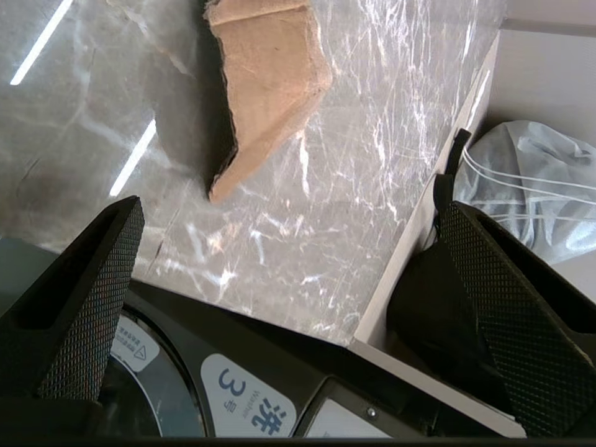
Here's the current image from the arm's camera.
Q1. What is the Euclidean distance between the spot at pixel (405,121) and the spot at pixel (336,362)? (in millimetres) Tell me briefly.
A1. About 291 mm.

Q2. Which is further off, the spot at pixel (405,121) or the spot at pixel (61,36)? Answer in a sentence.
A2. The spot at pixel (405,121) sits farther back.

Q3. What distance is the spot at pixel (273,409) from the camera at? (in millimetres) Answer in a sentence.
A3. The depth is 475 mm.

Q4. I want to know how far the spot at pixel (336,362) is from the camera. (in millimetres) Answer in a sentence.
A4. It's 497 mm away.

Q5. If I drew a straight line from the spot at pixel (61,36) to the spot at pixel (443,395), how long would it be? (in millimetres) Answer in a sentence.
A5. I'd say 507 mm.

